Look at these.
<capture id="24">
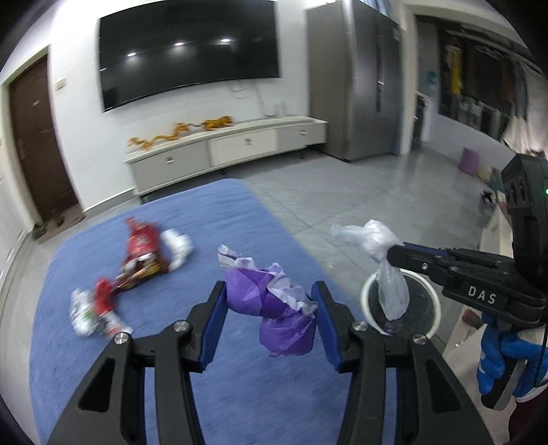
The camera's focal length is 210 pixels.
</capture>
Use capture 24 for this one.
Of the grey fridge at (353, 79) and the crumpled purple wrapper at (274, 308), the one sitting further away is the grey fridge.
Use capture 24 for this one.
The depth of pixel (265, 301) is 10.9 cm.
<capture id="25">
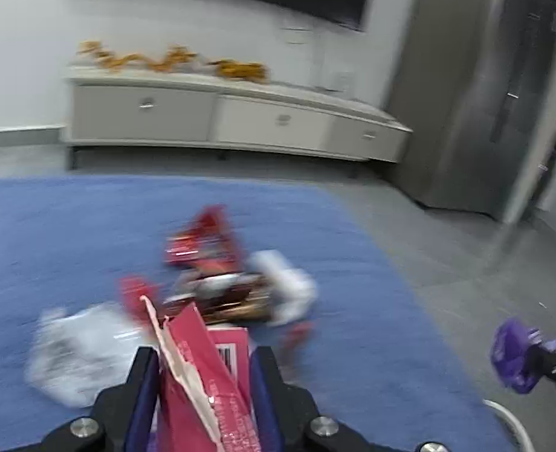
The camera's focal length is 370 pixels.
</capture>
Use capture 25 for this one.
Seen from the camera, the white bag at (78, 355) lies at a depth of 21.9 cm.
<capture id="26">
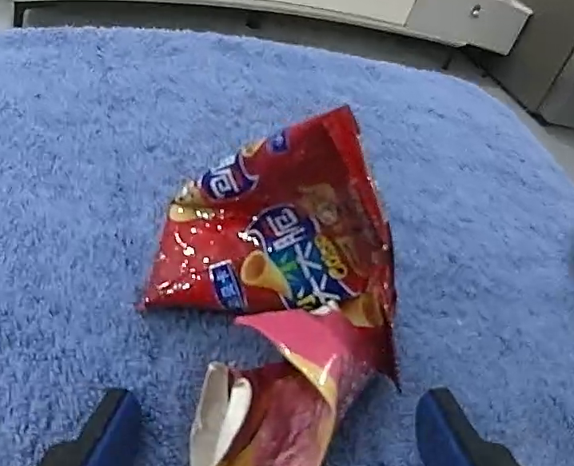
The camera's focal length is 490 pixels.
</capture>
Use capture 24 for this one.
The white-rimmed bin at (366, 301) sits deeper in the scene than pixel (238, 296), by 36.4 cm.
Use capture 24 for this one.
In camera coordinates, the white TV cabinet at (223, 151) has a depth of 155.8 cm.
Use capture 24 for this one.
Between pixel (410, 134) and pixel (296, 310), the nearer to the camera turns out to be pixel (296, 310).
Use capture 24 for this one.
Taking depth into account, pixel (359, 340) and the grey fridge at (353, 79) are 203.6 cm apart.
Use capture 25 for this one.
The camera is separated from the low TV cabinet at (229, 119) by 162.4 cm.
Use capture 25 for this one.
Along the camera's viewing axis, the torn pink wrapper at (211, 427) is 8.9 cm out.
